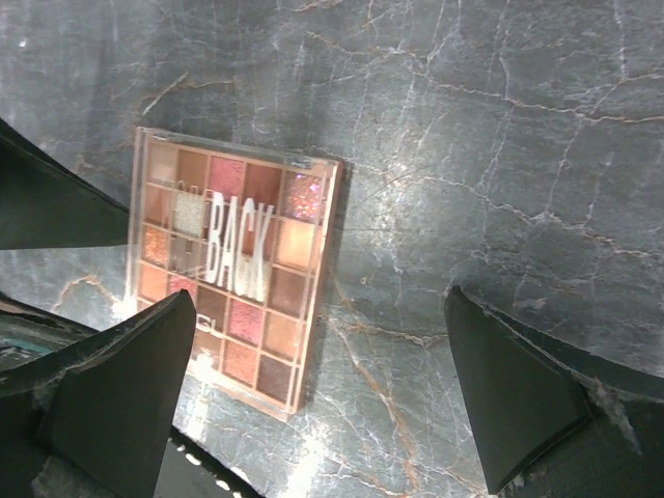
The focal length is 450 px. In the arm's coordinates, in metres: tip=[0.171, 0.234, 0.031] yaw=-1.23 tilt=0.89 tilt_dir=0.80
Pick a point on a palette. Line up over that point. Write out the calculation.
Palette: pixel (233, 202)
Going straight down, the gripper lands at: (352, 287)
Offset right in the image: about -0.054 m
Offset up in the image: about 0.032 m
Image right, in the arm's axes = (cos(yaw), sin(yaw)) = (cos(-1.23), sin(-1.23)) = (0.334, -0.942)
Image up, in the arm's axes = (-sin(yaw), cos(yaw)) = (0.942, 0.334)
Move = offset right * image right + offset up * image up = -0.054 * (0.334, -0.942) + 0.032 * (0.942, 0.334) = (0.012, 0.062) m
Goal = tip + move = (0.171, 0.234) + (0.012, 0.062) = (0.183, 0.296) m
Length of the move = sqrt(0.012^2 + 0.062^2) = 0.063 m
Lined up to begin with (within 0.02 m)? 0.063 >= 0.02, so no
